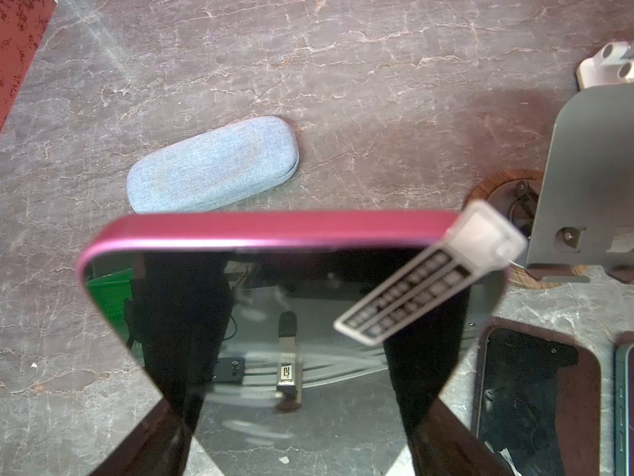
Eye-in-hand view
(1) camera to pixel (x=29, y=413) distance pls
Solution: Its depth is about 21.8cm.
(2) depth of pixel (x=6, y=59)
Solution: The camera is 35.2cm from pixel (x=6, y=59).
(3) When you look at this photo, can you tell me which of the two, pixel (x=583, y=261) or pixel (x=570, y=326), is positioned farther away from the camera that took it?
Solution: It's pixel (x=570, y=326).
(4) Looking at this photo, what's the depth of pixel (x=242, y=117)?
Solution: 28.1cm.
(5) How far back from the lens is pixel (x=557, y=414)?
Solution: The camera is 19.3cm from pixel (x=557, y=414).
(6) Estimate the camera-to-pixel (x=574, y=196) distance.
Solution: 16.3cm from the camera.
